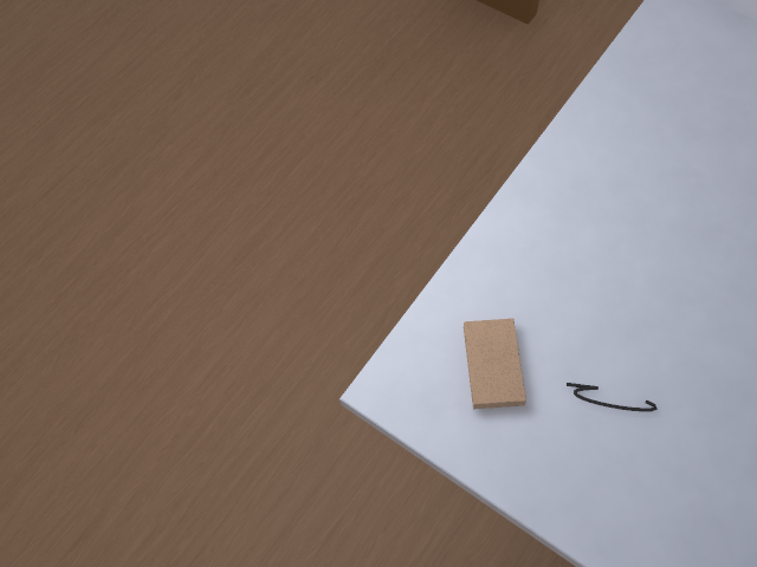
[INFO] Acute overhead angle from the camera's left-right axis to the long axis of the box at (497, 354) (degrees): 87
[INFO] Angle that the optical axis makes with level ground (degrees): 63
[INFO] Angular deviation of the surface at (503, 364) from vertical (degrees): 90
